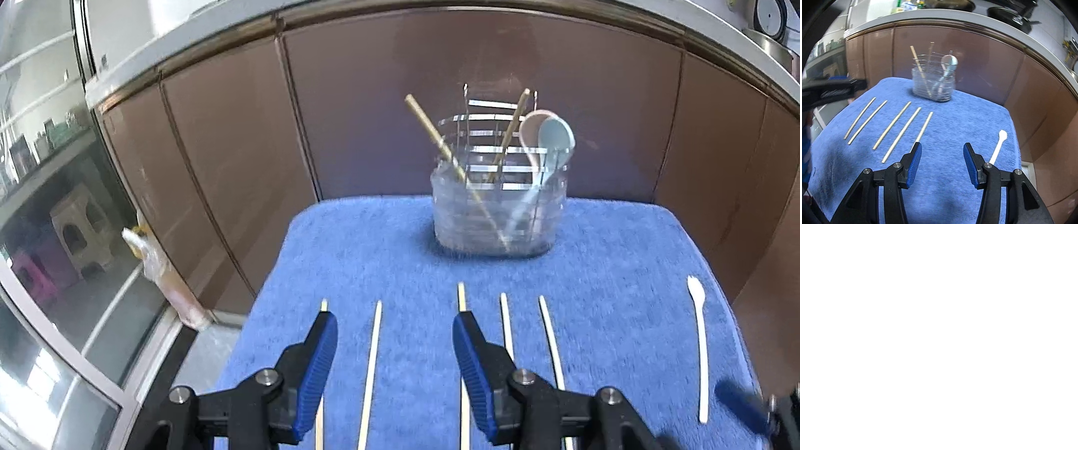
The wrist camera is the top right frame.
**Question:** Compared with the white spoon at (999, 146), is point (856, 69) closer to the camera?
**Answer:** nope

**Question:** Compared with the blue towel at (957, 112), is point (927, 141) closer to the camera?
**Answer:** yep

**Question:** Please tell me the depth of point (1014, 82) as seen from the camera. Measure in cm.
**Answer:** 35.4

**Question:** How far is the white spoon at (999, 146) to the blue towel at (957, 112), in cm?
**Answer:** 16.4

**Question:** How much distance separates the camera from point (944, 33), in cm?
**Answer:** 31.3

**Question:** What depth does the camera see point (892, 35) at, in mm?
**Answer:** 348

